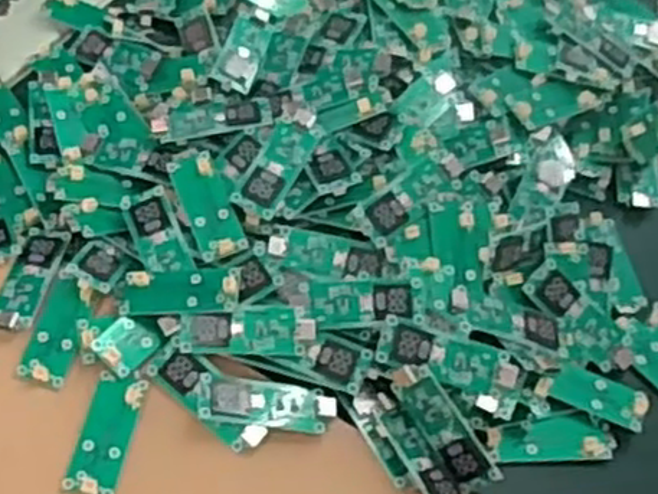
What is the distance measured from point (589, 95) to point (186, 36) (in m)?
0.189

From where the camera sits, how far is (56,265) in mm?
391

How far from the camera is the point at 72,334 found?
0.378 meters

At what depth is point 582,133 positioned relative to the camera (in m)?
0.486

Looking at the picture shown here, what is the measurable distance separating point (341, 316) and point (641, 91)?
20.9 centimetres

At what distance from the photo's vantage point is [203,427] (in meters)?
0.368

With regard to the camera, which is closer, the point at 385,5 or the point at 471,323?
the point at 471,323

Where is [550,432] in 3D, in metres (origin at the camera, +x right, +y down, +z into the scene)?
(0.086, 0.072, 0.402)

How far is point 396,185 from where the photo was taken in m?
0.411

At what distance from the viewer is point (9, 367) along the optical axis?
368 mm

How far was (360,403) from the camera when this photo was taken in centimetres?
38.2

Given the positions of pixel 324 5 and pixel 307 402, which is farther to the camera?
pixel 324 5

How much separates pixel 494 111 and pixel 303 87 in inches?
3.39

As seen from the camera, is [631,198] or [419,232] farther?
[631,198]

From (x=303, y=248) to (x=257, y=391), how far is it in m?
0.064

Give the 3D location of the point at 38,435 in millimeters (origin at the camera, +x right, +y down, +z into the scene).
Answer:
(-106, 69, 355)

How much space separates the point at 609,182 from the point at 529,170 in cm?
5.1

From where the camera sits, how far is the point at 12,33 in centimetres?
47.2

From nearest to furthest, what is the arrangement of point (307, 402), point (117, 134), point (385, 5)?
point (307, 402), point (117, 134), point (385, 5)

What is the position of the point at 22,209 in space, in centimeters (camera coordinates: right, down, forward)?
(-13.0, -1.6, 40.6)

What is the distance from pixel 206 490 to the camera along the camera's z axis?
35.9 cm

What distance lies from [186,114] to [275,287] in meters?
0.091

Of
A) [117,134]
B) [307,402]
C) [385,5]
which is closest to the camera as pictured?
[307,402]
